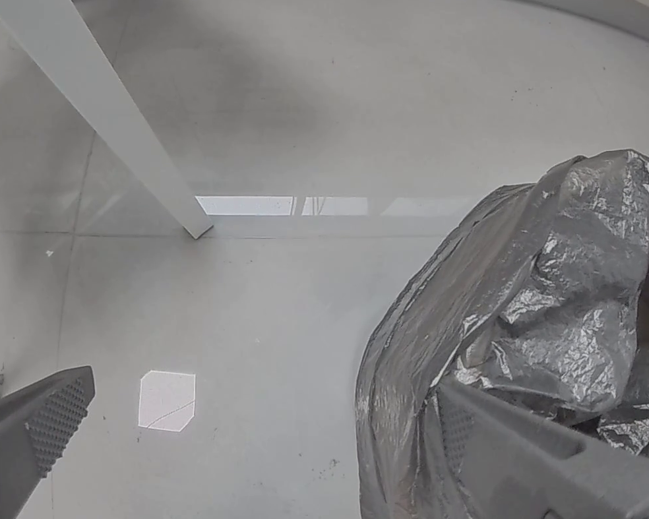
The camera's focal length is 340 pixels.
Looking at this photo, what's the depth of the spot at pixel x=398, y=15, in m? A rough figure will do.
~0.47 m
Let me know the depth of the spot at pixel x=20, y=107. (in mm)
~353 mm
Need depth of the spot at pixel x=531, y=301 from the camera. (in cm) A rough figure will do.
~11 cm
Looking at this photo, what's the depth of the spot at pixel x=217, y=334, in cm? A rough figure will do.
~34 cm
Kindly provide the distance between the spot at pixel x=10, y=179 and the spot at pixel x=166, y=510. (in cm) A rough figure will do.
~46 cm
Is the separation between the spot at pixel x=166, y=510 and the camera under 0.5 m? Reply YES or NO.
YES
